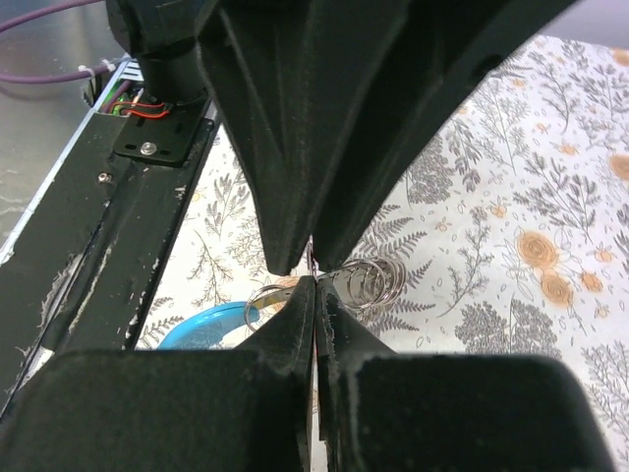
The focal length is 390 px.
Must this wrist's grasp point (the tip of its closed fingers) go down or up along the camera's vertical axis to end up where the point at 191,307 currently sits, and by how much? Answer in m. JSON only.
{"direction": "down", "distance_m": 0.035}

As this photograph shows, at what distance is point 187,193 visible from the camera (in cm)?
36.1

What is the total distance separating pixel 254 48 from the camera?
0.335 feet

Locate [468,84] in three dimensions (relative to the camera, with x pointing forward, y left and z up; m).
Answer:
(0.095, -0.038, 0.039)

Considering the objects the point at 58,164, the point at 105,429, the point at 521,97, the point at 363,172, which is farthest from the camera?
the point at 521,97

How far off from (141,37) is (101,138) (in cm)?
11.6

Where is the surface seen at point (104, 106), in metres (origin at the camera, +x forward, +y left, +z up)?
(0.405, 0.227, 0.142)

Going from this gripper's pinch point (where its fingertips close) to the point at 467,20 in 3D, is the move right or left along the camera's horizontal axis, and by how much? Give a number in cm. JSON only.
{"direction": "right", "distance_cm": 3.3}

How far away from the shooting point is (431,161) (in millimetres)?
410

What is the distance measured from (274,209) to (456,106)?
0.189ft

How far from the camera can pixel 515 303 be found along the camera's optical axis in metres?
0.336

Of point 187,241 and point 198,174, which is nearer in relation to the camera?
point 187,241

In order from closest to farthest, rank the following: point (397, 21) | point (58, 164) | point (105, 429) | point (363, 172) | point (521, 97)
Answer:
point (105, 429) < point (397, 21) < point (363, 172) < point (58, 164) < point (521, 97)

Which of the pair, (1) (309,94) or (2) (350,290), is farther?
(2) (350,290)

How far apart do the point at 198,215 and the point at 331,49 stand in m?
0.297

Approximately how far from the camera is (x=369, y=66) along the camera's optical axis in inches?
3.20

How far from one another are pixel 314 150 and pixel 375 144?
0.94 inches

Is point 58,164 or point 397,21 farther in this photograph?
point 58,164

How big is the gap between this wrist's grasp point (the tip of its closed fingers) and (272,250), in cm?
3.6

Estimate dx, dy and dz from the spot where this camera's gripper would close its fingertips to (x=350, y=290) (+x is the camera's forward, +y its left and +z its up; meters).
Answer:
(0.175, -0.028, -0.024)

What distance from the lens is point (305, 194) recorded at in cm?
10.2

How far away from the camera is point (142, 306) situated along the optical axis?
0.305 m

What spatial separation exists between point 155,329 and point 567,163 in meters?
0.454

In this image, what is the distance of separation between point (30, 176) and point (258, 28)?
354 mm

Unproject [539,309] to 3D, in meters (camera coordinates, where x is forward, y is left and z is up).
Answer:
(0.336, -0.195, -0.061)

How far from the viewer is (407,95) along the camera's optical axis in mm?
98

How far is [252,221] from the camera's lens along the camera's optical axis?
35.3cm
